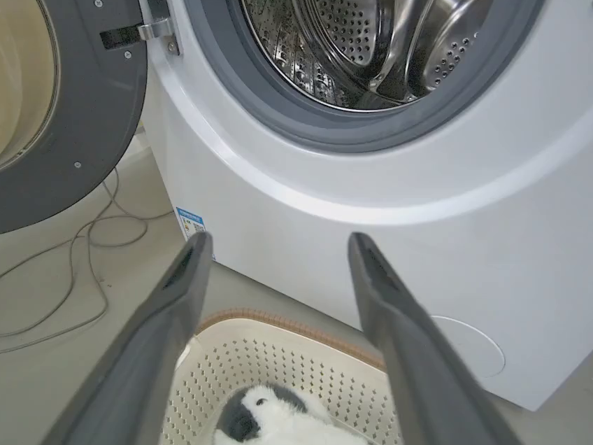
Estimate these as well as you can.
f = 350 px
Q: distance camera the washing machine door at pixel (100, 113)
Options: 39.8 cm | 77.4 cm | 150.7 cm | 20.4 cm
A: 39.8 cm
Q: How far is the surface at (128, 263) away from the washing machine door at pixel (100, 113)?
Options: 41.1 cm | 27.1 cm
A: 41.1 cm
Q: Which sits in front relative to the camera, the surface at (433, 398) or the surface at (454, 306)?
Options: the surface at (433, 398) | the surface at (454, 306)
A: the surface at (433, 398)
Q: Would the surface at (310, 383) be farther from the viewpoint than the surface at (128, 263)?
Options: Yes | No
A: No
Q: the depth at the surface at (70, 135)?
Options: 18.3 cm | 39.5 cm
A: 39.5 cm
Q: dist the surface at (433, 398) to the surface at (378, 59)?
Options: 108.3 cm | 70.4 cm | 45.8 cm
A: 70.4 cm
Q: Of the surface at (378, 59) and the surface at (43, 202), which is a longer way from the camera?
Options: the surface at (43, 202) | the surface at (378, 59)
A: the surface at (378, 59)
